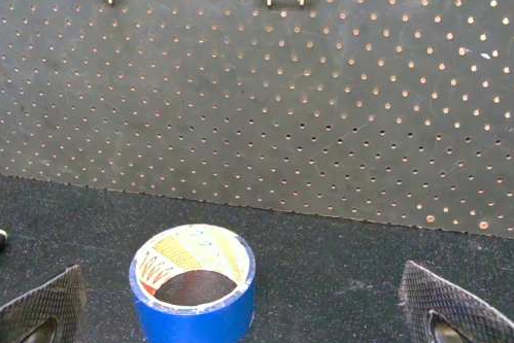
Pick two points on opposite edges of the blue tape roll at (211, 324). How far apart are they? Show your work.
Actual span ≈ 8.7 cm
Opposite edges: (131, 285), (254, 285)
Span in the image = 254 - 131 = 123 px
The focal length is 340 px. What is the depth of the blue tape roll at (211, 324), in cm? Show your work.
Distance = focal length × actual span / span in the image = 340 × 8.7 / 123 = 24.0 cm
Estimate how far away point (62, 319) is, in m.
0.09
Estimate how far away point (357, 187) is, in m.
0.36
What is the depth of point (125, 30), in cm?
33.6
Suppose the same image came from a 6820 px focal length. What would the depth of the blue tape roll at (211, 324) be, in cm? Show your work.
Distance = focal length × actual span / span in the image = 6820 × 8.7 / 123 = 482.4 cm
